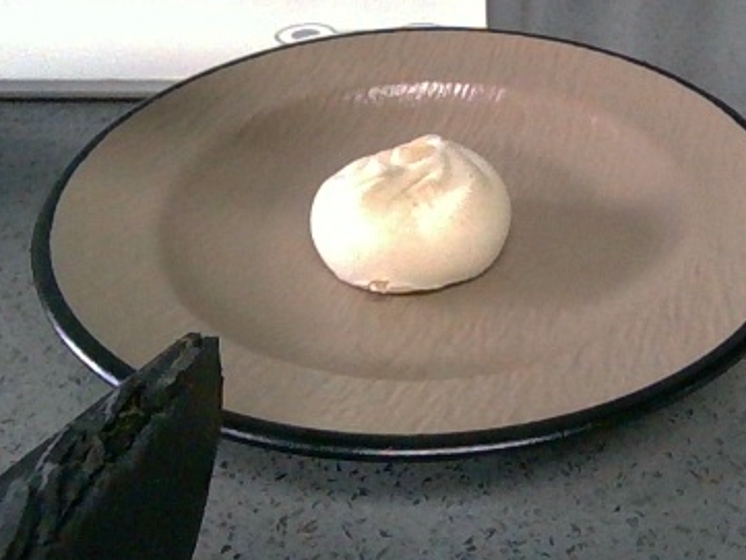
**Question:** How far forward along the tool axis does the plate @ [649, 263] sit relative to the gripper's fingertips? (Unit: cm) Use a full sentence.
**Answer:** In the pointing direction, the distance still to close between the jaws and the plate @ [649, 263] is 12.5 centimeters.

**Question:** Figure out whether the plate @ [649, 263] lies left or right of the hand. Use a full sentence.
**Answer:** To grasp the plate @ [649, 263], the jaws have to slide right.

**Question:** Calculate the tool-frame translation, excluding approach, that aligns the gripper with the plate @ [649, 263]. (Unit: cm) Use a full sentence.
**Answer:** Aligning the claw with the plate @ [649, 263] in the gripper's own frame takes 4.6 centimeters right and 7.7 centimeters down.

